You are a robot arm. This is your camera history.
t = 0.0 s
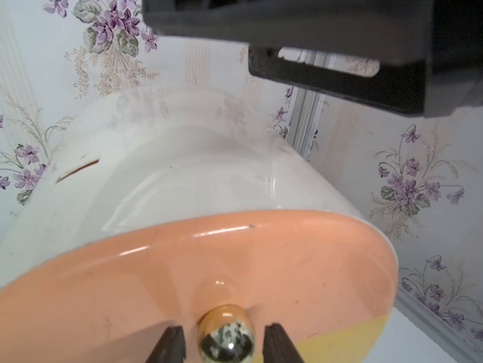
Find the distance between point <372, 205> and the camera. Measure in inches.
19 inches
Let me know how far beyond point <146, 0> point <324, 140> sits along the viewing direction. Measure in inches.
18 inches
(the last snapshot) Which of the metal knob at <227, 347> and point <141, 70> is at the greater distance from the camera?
point <141, 70>
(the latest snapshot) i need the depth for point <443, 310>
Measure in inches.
17 inches
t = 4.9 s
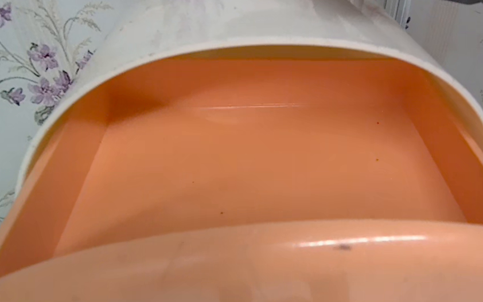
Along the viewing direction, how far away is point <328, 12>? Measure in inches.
7 inches
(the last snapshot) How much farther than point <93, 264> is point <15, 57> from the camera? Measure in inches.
12 inches
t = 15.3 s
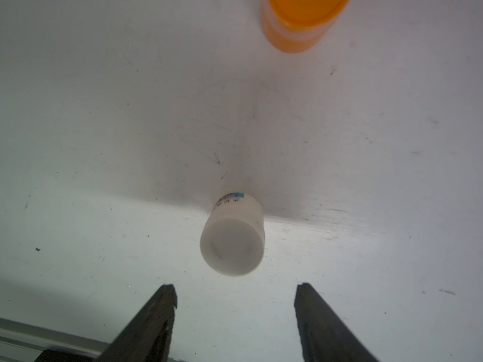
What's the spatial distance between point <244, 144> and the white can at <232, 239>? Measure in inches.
2 inches
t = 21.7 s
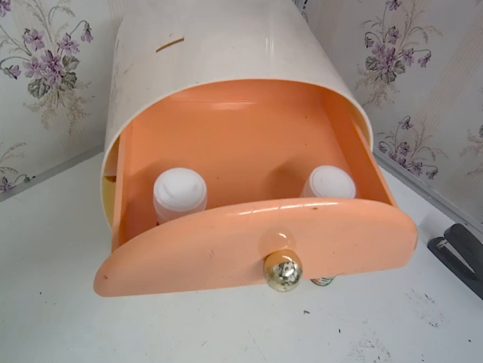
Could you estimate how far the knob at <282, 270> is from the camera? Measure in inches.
7 inches
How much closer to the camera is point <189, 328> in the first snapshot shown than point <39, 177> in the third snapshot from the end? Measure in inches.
2 inches
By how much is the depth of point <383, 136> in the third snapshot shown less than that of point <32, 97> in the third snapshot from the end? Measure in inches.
11 inches
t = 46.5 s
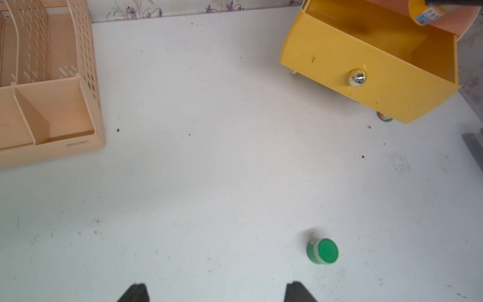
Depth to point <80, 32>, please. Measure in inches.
14 inches
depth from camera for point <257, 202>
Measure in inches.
15 inches
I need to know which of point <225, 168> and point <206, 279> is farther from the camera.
point <225, 168>
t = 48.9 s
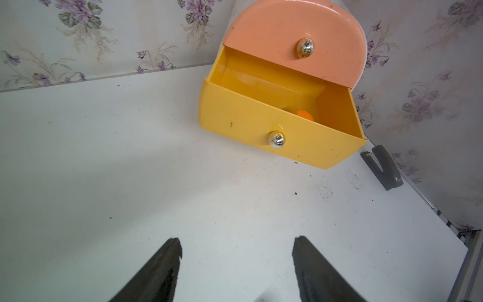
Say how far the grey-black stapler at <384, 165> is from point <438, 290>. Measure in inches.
10 inches
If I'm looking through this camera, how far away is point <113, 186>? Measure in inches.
11 inches
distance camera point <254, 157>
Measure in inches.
15 inches
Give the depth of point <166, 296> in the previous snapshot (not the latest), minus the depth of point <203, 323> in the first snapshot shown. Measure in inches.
8 inches
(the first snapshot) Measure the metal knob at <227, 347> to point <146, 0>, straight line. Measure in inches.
4 inches
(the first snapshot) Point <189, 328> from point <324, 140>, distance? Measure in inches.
19 inches
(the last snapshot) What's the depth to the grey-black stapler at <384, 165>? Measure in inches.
17 inches
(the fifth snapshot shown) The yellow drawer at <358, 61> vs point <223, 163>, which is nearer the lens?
the yellow drawer at <358, 61>
